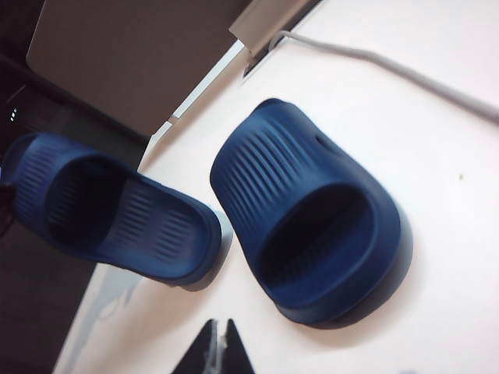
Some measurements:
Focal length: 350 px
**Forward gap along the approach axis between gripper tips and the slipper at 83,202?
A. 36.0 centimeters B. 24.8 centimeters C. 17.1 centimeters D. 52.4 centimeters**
B

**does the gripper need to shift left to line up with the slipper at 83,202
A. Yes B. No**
A

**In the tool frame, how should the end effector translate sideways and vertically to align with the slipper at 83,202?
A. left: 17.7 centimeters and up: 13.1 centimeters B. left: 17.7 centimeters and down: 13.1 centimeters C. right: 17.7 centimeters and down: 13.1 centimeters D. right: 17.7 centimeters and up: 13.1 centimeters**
B

